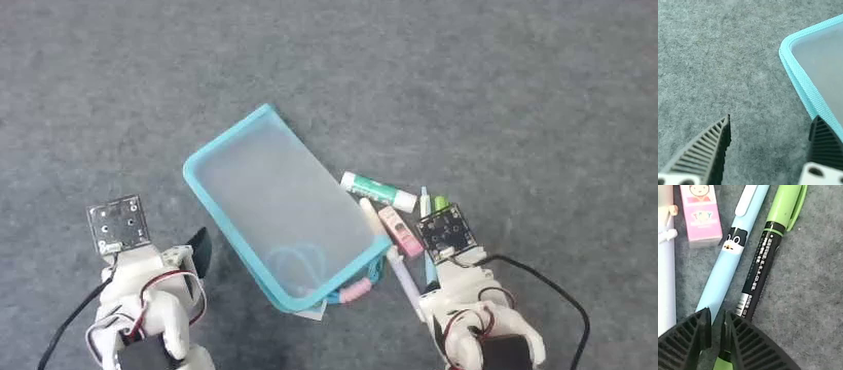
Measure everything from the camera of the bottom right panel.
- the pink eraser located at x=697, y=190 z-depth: 12.3 cm
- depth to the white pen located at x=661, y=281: 12.1 cm
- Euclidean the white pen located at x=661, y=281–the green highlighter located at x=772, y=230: 6.2 cm
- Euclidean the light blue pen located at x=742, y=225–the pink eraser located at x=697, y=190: 2.7 cm
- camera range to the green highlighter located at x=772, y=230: 13.5 cm
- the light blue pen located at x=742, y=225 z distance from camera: 12.9 cm
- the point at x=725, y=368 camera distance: 12.7 cm
